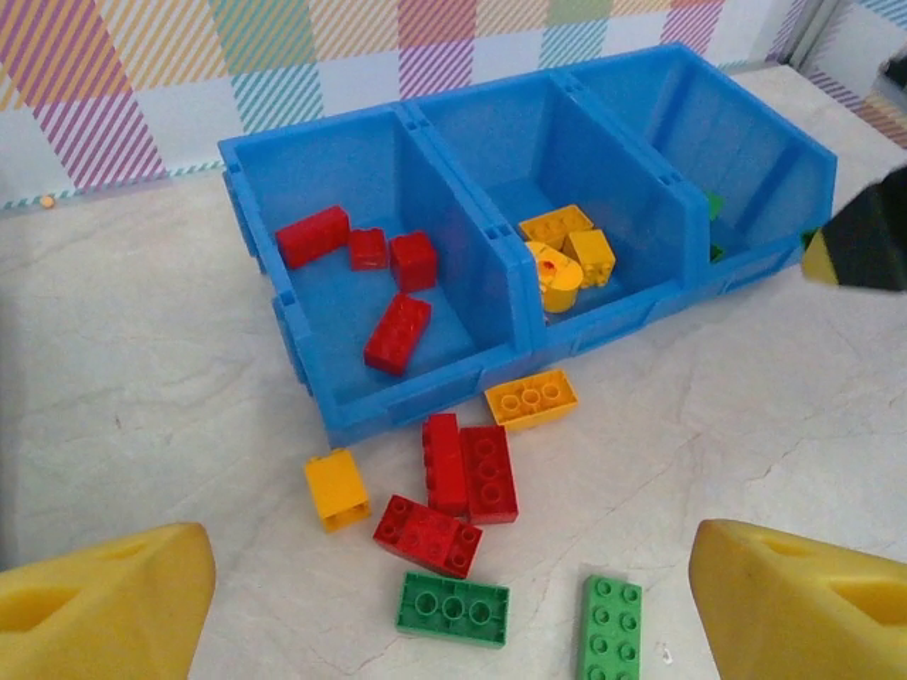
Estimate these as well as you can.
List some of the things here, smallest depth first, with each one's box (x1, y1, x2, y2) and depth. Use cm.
green toy brick: [577, 575, 642, 680]; 31.9 cm
green toy brick: [397, 572, 509, 647]; 33.1 cm
red toy brick: [374, 494, 482, 578]; 34.7 cm
yellow toy brick: [305, 449, 371, 533]; 35.0 cm
red toy brick: [461, 426, 519, 524]; 36.7 cm
red toy brick: [422, 414, 468, 517]; 37.0 cm
yellow toy brick: [485, 370, 578, 431]; 41.1 cm
blue plastic bin: [221, 45, 836, 446]; 41.6 cm
red toy brick: [364, 293, 431, 375]; 42.7 cm
red toy brick: [390, 231, 438, 293]; 45.9 cm
yellow toy brick: [526, 241, 582, 313]; 46.2 cm
red toy brick: [275, 205, 350, 269]; 47.9 cm
yellow toy brick: [563, 230, 615, 288]; 48.3 cm
red toy brick: [349, 228, 388, 271]; 49.0 cm
yellow toy brick: [520, 205, 594, 251]; 51.1 cm

